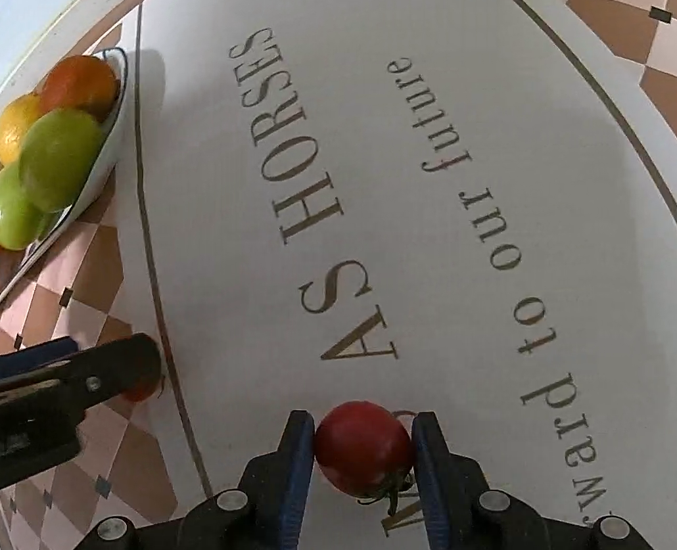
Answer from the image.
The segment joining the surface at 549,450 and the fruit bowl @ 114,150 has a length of 0.266 m.
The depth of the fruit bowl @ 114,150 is 0.211 m.
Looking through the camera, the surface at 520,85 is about 0.149 m away.
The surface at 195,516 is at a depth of 0.066 m.
